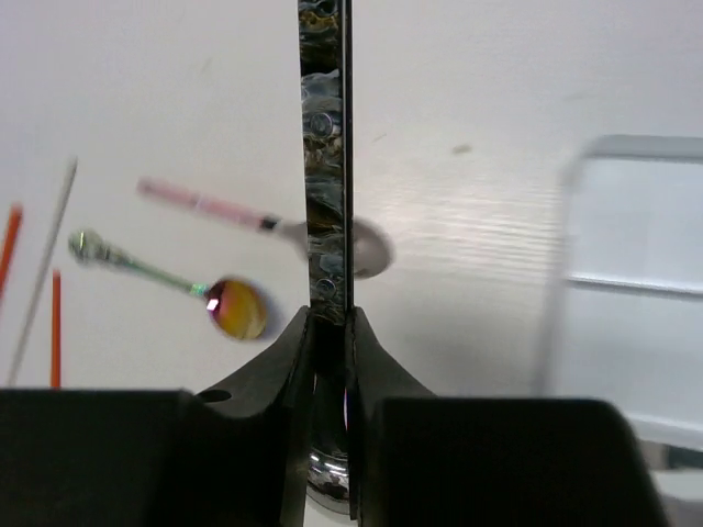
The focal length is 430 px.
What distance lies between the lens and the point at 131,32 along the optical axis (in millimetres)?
362

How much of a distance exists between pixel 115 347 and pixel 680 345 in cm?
40.8

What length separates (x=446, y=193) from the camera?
289 mm

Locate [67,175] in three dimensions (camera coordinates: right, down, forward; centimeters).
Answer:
(-25.3, -8.5, 37.8)

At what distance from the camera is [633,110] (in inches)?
10.21

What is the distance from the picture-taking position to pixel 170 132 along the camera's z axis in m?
0.349

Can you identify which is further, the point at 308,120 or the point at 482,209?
the point at 482,209

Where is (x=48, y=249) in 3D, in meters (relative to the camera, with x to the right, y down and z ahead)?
(-0.272, -0.018, 0.383)

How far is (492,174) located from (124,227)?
0.296m

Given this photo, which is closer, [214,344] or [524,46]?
[524,46]

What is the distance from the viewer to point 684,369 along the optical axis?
0.247 meters

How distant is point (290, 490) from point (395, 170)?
9.99 inches

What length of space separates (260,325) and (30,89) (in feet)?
1.052

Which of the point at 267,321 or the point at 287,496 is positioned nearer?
the point at 287,496

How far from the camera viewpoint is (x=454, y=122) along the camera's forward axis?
0.289 m

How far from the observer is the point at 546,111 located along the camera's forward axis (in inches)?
10.74

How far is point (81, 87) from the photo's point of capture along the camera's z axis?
14.80 inches

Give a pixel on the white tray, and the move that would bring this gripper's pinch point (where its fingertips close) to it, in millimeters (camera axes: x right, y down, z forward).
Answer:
(637, 146), offset (179, -91, 108)
